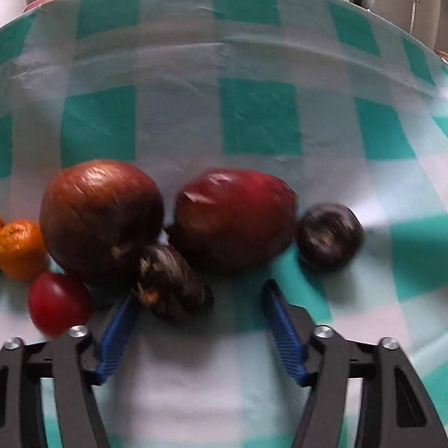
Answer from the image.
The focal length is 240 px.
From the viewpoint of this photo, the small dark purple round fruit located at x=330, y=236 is one hundred eighteen millimetres away.
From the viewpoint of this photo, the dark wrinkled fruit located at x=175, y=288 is ninety-five millimetres away.
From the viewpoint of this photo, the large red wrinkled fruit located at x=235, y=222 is ninety-seven millimetres away.
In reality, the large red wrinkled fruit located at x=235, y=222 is fifty-six millimetres wide.
